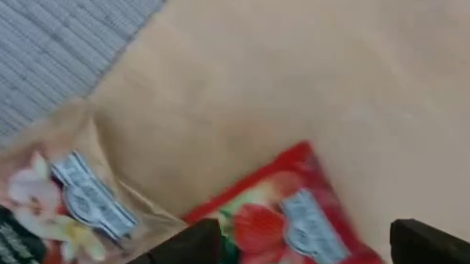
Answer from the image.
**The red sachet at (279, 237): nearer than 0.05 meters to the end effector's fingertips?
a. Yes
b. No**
a. Yes

